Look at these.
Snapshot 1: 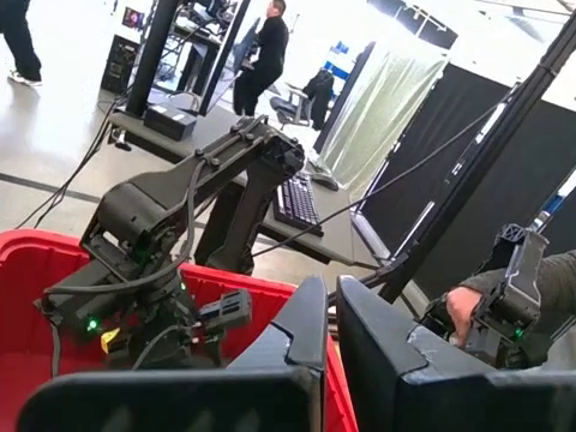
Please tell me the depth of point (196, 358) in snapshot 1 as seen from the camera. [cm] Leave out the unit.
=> 48.3
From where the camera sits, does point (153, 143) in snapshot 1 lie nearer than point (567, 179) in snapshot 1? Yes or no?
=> yes
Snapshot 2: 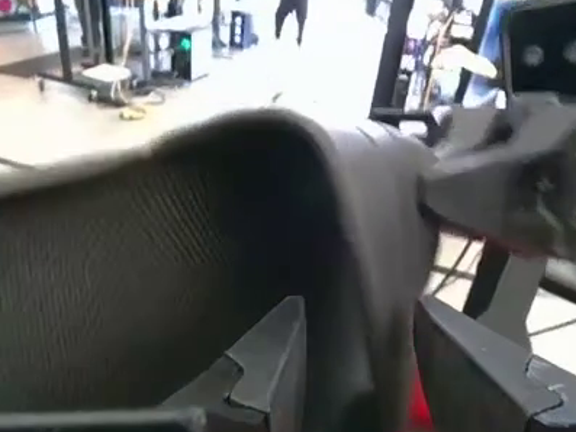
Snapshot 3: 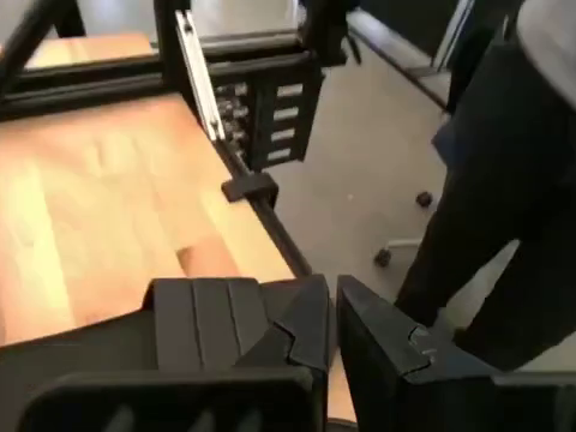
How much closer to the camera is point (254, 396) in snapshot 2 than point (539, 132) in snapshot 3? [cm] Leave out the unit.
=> 43.1
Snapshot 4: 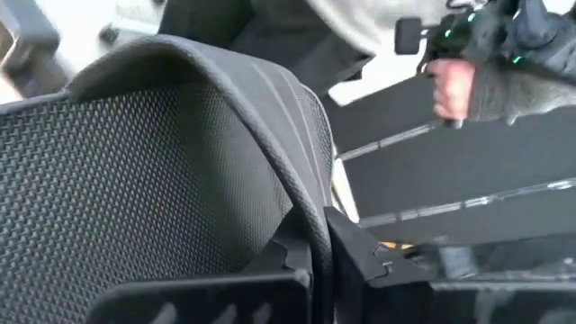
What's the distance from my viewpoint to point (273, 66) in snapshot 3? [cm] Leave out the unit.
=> 55.6
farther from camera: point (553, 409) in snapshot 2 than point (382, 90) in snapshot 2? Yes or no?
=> no
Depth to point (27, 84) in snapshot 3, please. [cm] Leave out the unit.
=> 44.6
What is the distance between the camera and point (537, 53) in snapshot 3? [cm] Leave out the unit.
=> 45.4
